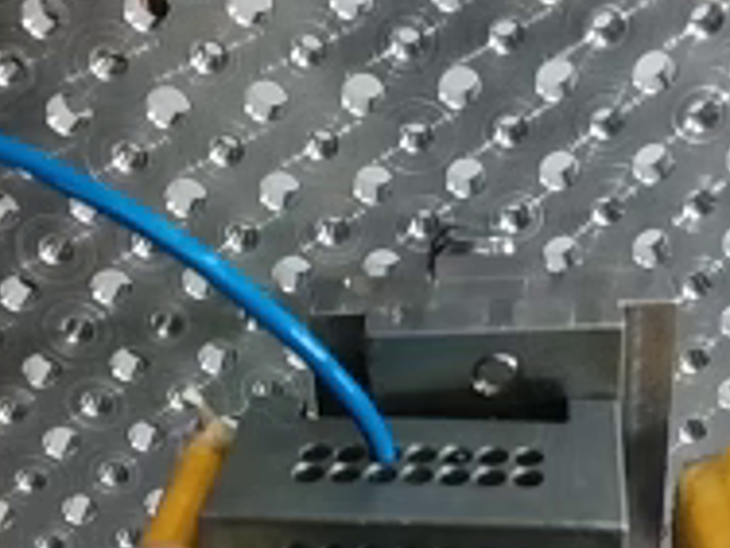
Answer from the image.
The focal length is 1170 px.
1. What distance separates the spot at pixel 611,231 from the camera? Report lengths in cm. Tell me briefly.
Approximately 25.3 cm.
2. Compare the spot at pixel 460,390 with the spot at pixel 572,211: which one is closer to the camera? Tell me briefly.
Should be the spot at pixel 460,390.
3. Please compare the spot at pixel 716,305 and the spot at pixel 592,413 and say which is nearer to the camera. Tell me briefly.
the spot at pixel 592,413
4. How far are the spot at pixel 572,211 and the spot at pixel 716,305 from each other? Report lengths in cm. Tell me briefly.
It's about 4.1 cm.
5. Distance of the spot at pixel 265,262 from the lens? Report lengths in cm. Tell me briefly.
It's about 26.0 cm away.
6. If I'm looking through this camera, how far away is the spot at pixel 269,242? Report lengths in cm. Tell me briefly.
Estimated at 25.8 cm.
